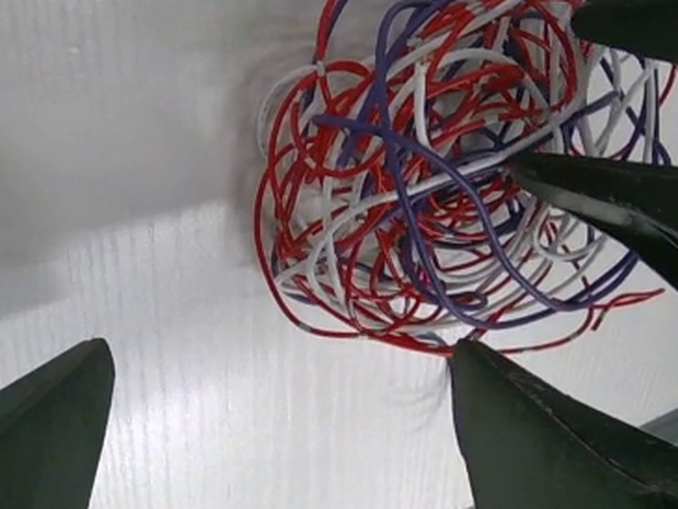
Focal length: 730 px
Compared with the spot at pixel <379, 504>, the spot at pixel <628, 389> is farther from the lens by 6.7 cm.
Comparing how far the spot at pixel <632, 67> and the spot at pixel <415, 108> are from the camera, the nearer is the spot at pixel <415, 108>.
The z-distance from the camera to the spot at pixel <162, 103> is 15.7 cm.
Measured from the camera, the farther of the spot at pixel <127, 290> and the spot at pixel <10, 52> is the spot at pixel <127, 290>.
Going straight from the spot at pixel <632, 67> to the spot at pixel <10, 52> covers 18.1 cm.
